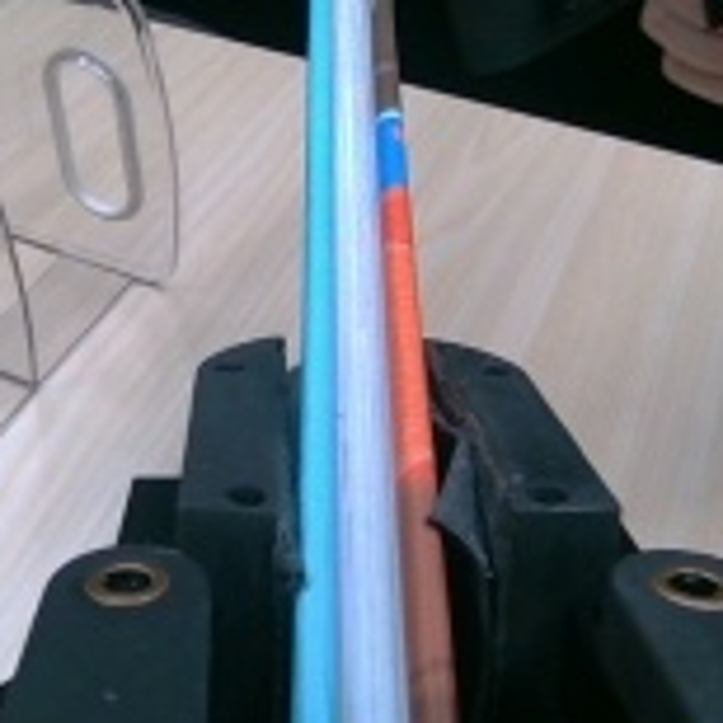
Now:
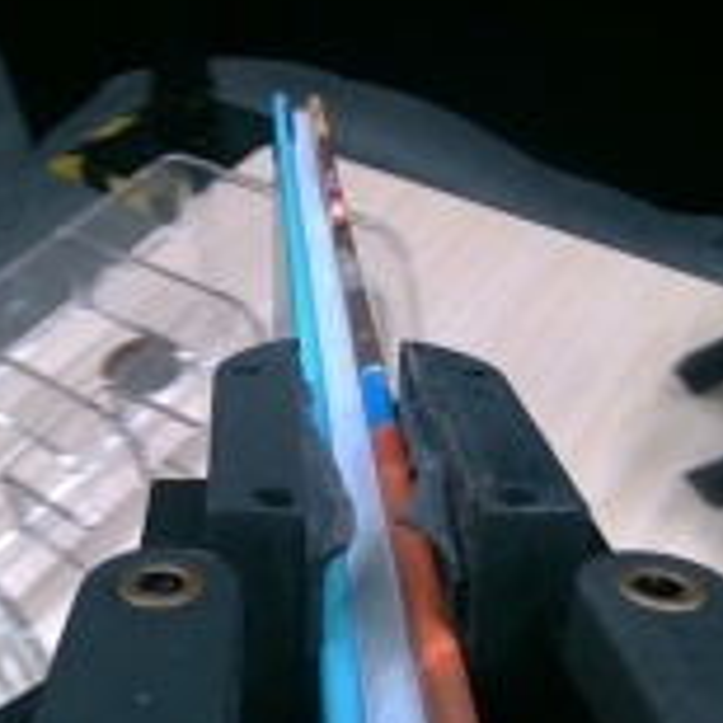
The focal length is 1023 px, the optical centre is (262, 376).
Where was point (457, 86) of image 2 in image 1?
out of view
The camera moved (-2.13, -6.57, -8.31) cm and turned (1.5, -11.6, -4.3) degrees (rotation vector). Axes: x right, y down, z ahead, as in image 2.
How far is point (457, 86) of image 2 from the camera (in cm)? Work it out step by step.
In image 1: out of view, so can't triangulate
Depth ≈ 153.8 cm
